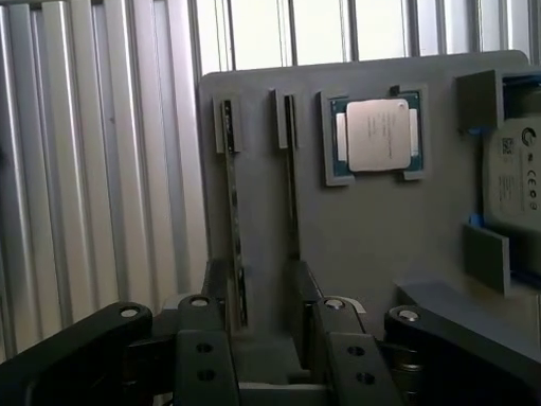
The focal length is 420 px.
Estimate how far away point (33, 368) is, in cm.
7.9
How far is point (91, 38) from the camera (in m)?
0.271
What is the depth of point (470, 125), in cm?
24.9
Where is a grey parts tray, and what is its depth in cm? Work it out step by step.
Location: (366, 231)
Edge pixels: (206, 208), (479, 190)
Apparent span = sqrt((479 - 206)^2 + (208 - 190)^2) = 274 px
Real span ≈ 17.4 cm
Depth = focal length * real span / apparent span = 420 * 17.4 / 274 = 26.7 cm
